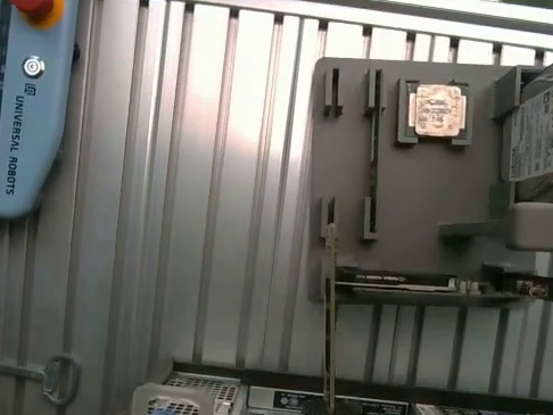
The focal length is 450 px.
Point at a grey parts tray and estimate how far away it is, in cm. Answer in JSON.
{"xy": [396, 182], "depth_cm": 39.6}
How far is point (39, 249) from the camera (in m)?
0.400
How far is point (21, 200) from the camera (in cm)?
36.1
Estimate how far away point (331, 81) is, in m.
0.375
